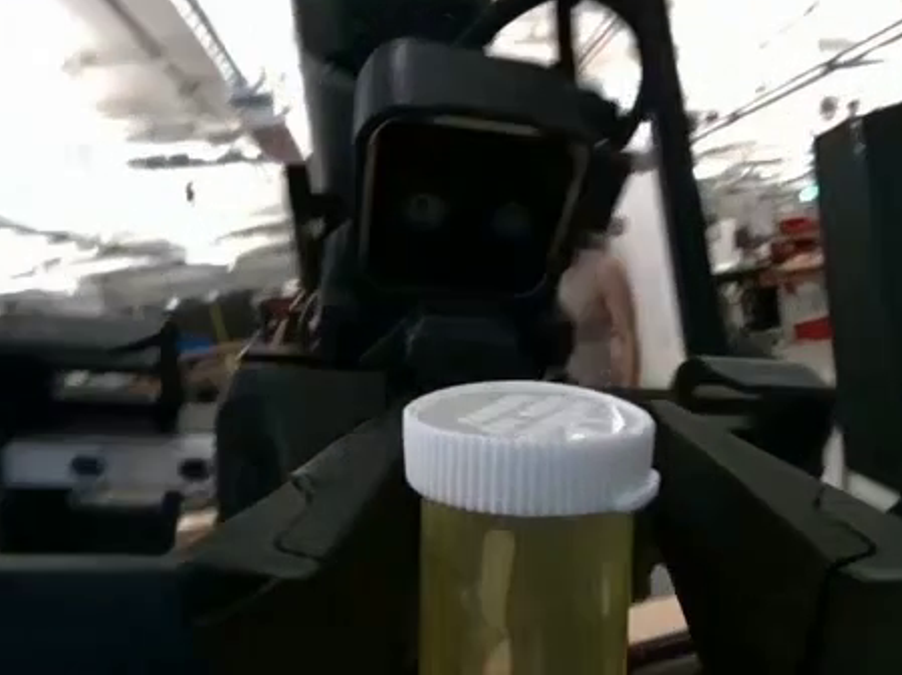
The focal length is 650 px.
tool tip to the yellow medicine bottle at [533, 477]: 4.0cm
